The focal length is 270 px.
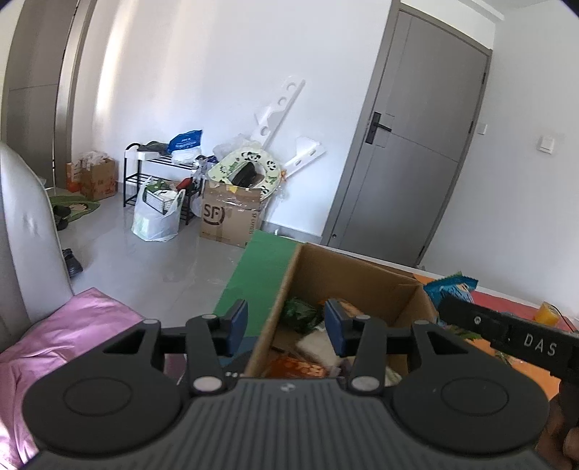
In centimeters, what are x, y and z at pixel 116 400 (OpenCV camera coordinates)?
(-4.0, 3.8, 4.6)

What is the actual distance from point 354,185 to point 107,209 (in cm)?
197.2

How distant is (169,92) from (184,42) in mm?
419

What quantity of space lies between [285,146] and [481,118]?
1.524 m

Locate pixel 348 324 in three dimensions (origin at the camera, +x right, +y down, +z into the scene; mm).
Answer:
(25, 34, 107)

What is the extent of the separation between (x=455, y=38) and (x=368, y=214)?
63.89 inches

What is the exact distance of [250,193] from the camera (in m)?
1.649

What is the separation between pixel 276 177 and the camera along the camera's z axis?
1605 millimetres

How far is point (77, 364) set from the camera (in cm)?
5.4

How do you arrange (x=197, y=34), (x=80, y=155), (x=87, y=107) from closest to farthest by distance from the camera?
1. (x=197, y=34)
2. (x=87, y=107)
3. (x=80, y=155)

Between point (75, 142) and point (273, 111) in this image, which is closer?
point (273, 111)

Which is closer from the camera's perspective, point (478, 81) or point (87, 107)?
point (478, 81)

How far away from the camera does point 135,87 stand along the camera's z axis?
168.4cm

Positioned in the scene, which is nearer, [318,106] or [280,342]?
[280,342]

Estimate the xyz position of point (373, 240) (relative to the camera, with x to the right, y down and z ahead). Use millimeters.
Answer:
(692, -7, 2090)

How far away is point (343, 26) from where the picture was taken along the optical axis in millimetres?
1390

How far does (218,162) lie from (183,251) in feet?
1.996

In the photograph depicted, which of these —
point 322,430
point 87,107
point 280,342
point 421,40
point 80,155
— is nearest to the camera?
point 322,430

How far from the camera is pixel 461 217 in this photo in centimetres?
162.7

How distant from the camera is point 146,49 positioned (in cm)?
153.4

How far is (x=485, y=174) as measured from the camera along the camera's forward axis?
4.617 feet

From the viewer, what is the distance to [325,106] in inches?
65.88

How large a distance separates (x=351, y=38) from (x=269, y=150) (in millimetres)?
1022
